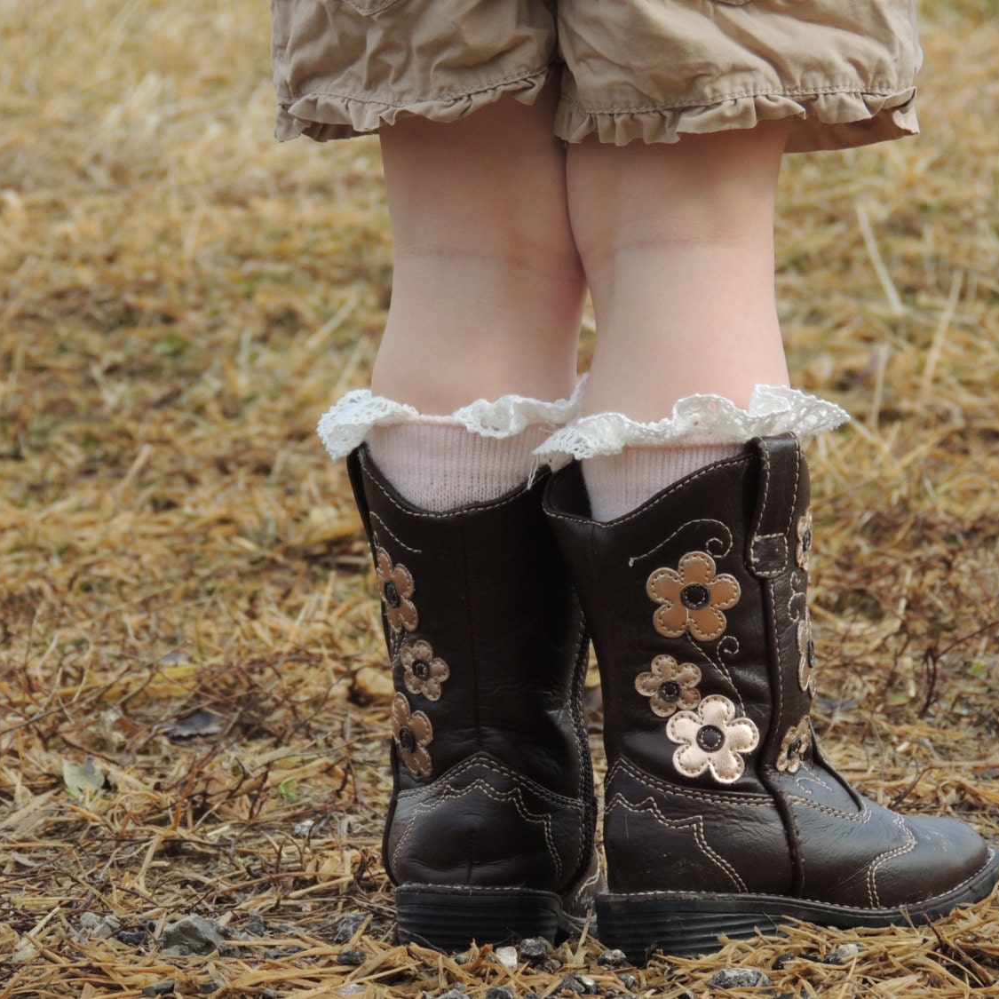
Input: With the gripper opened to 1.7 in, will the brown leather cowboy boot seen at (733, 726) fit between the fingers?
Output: no
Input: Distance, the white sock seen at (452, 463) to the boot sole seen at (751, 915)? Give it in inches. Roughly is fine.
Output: 9 in
